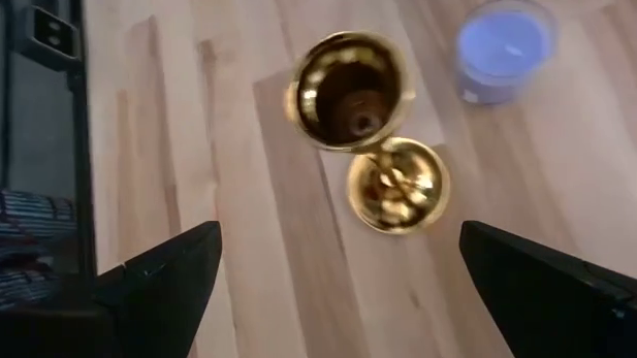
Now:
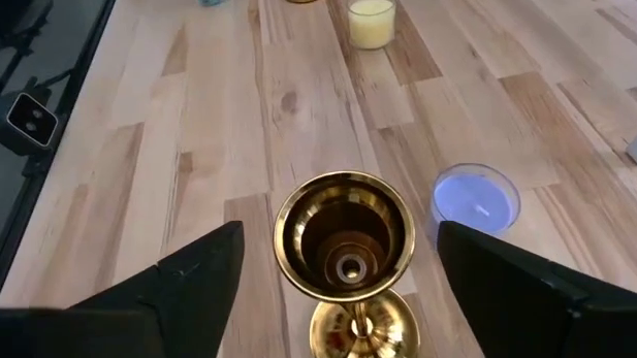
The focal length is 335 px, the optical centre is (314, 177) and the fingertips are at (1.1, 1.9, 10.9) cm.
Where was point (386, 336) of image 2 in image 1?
[414, 183]
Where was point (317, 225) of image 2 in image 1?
[329, 90]
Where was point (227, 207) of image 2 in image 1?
[256, 90]
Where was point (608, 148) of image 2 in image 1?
out of view
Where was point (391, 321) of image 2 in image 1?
[420, 171]
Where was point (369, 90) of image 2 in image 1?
out of view
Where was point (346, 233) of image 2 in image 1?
[355, 93]
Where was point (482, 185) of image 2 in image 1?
[516, 22]
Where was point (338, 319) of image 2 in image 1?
[371, 174]
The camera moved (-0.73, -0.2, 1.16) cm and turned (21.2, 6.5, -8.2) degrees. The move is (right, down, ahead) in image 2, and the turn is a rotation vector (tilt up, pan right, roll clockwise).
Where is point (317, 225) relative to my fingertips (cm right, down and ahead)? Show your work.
Match in image 1: (329, 90)
Lens distortion: small
Corrected for the turn = (329, 90) rotated by (-21.2, -6.5, 8.2) degrees = (294, 216)
Parallax in x = 294 - 317 = -23 px
Pixels from centre = 294 - 314 = -20 px
Depth = (focal length × move right - pixels from centre × move ahead) / parallax = (335 × (-0.73) - (-20) × 1.16) / (-23) = (-244.55 - (-23.2)) / (-23) = -221.35 / (-23) = 9.6 cm
Right of the camera = (x - centre x) × depth / focal length = (317 - 314) × 9.6 / 335 = 0.1 cm
Down from the camera = (y - centre y) × depth / focal length = (225 - 177) × 9.6 / 335 = 1.4 cm
Offset = (right, down, depth) - fingertips = (0.1, 1.4, 9.6) - (1.1, 1.9, 10.9) = (-1.0, -0.5, -1.3) cm
Between the fingers? yes
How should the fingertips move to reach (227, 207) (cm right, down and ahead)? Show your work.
Match in image 1: (256, 90)
Lens distortion: small
Corrected for the turn = (256, 90) rotated by (-21.2, -6.5, 8.2) degrees = (222, 205)
Parallax in x = 222 - 227 = -5 px, too small to triangulate
Estimated depth ≈ 27.9 cm
Right of the camera = (x - centre x) × depth / focal length = (227 - 314) × 27.9 / 335 = -7.2 cm
Down from the camera = (y - centre y) × depth / focal length = (207 - 177) × 27.9 / 335 = 2.5 cm
Offset = (right, down, depth) - fingertips = (-7.2, 2.5, 27.9) - (1.1, 1.9, 10.9) = (-8.3, 0.6, 17.0) cm
Between the fingers? no
